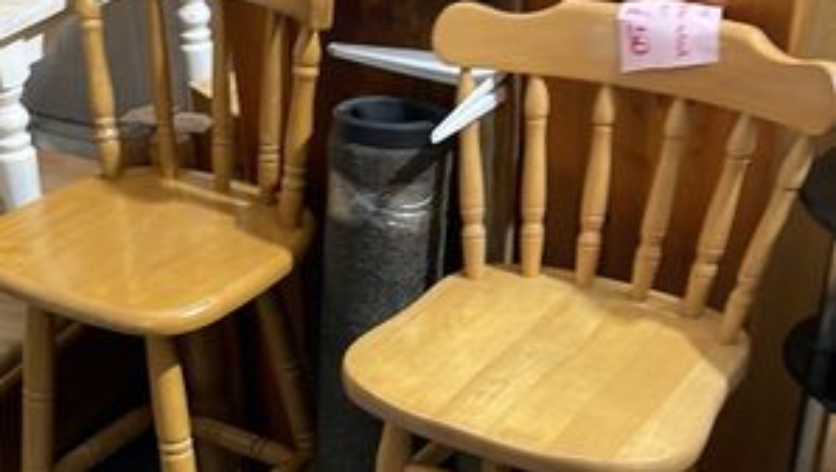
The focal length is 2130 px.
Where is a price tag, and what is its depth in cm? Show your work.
Pixel: (669, 35)
Edges: (621, 37), (719, 32)
Apparent size = √((719 − 621)² + (37 − 32)²) = 98 px
Real size ≈ 11.1 cm
Depth = focal length × real size / apparent size = 2130 × 11.1 / 98 = 241.3 cm
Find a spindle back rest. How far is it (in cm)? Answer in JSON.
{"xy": [279, 54], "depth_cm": 268.9}
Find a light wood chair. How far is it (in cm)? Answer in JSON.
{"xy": [164, 273], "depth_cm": 262.3}
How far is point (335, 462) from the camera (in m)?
2.737
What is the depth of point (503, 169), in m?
2.689
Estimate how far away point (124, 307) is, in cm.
254.9
